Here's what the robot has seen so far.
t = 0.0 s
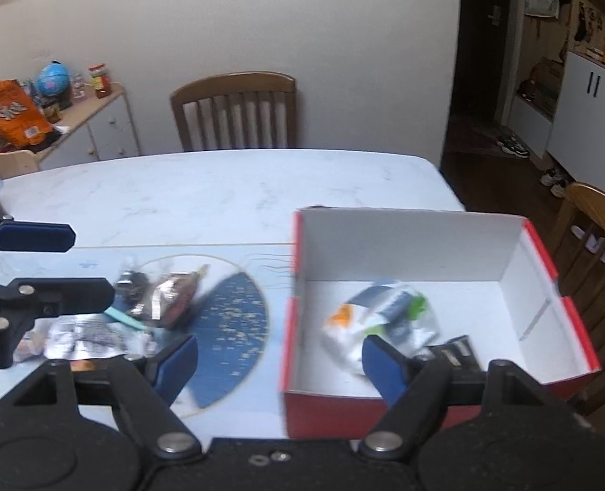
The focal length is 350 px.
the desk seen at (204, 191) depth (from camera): 24 in
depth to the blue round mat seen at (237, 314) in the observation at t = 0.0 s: 16 in
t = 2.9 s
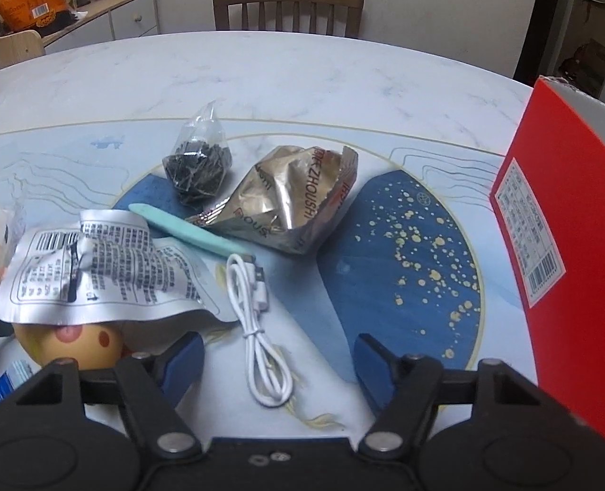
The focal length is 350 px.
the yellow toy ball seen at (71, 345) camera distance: 4 in
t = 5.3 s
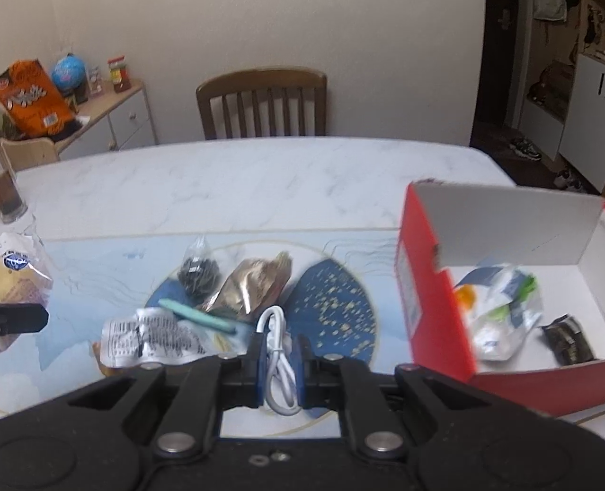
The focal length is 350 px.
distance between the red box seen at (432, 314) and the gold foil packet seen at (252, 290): 6 in
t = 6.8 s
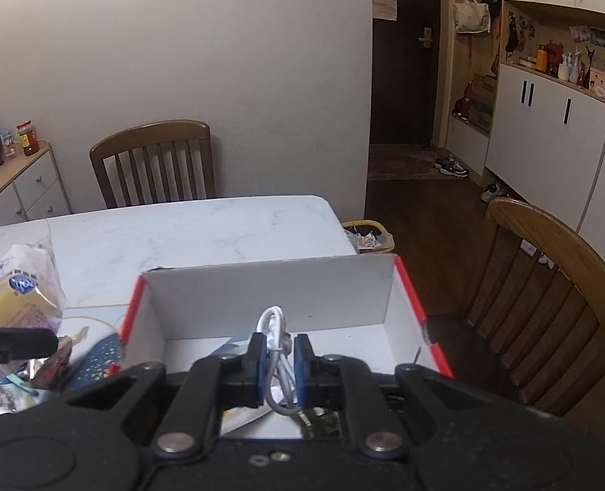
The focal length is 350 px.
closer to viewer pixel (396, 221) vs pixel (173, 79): pixel (173, 79)
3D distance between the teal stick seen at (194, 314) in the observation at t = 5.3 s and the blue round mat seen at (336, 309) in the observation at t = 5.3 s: 6 in
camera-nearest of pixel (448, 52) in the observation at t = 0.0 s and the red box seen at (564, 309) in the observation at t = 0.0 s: the red box seen at (564, 309) in the observation at t = 0.0 s
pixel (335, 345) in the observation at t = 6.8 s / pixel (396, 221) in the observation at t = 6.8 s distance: 70 in
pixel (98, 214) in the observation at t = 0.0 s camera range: 23 in
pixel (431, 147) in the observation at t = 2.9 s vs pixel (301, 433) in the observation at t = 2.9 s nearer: pixel (301, 433) in the observation at t = 2.9 s
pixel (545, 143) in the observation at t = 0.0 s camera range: 83 in
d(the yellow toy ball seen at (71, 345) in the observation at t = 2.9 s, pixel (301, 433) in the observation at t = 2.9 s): 4 in
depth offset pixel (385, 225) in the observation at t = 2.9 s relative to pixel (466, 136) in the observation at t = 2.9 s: -4 in
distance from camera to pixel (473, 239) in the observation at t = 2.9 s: 9 in
